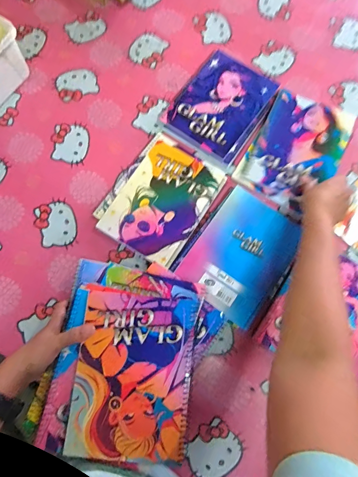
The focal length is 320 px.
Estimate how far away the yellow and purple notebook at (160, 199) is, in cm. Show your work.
Endpoints: (190, 152), (128, 247)
Physical span ≈ 20.1 cm
Span in pixels = √((190 − 128)² + (247 − 152)²) = 113 px
Depth = focal length × physical span / span in pixels = 320 × 20.1 / 113 = 56.9 cm
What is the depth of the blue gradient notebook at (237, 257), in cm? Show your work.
Endpoints: (277, 211), (212, 305)
Physical span ≈ 19.1 cm
Span in pixels = √((277 − 212)² + (305 − 211)²) = 114 px
Depth = focal length × physical span / span in pixels = 320 × 19.1 / 114 = 53.6 cm
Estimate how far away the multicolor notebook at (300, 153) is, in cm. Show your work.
Endpoints: (338, 108), (280, 212)
Physical span ≈ 21.5 cm
Span in pixels = √((338 − 280)² + (212 − 108)²) = 119 px
Depth = focal length × physical span / span in pixels = 320 × 21.5 / 119 = 57.8 cm
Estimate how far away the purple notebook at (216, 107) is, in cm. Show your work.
Endpoints: (244, 64), (194, 144)
Physical span ≈ 18.2 cm
Span in pixels = √((244 − 194)² + (144 − 64)²) = 94 px
Depth = focal length × physical span / span in pixels = 320 × 18.2 / 94 = 62.0 cm
